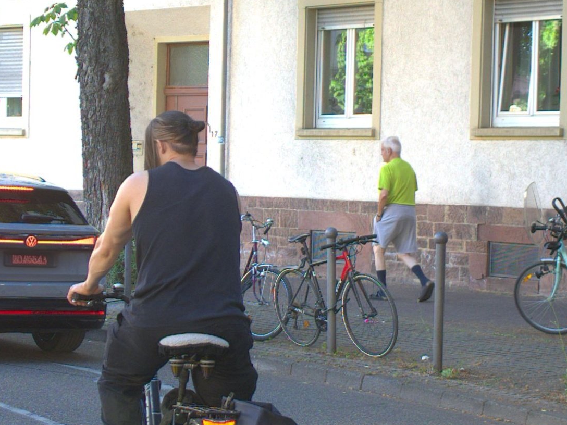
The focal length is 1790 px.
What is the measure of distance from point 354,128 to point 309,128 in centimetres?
69

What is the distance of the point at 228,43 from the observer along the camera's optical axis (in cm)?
2397

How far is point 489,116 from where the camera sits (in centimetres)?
2057

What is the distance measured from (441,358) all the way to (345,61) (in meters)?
9.18

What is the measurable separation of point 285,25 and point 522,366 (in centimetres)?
1012

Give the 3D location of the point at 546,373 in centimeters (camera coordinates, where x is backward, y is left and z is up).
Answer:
(-1345, -196, -119)

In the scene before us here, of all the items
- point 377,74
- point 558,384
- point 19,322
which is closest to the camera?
point 558,384

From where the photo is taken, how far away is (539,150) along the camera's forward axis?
1995 centimetres

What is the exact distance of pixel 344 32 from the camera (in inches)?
906

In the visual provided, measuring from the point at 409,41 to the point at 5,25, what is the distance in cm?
784

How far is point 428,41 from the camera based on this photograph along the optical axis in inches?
841

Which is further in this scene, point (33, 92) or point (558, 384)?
point (33, 92)

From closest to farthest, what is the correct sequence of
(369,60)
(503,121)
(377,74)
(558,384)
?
(558,384) → (503,121) → (369,60) → (377,74)

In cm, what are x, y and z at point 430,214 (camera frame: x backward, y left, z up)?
(-1933, -157, -2)

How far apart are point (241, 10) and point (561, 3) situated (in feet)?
17.0

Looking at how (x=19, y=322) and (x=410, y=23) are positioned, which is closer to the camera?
(x=19, y=322)

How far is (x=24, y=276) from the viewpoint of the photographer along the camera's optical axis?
550 inches

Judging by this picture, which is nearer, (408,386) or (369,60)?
(408,386)

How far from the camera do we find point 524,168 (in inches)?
793

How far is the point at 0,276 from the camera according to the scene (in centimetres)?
1388

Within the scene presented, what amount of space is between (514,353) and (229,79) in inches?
395

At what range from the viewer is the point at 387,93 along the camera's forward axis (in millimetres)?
21745

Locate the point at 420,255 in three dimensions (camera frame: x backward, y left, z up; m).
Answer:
(-19.35, -1.47, -0.46)
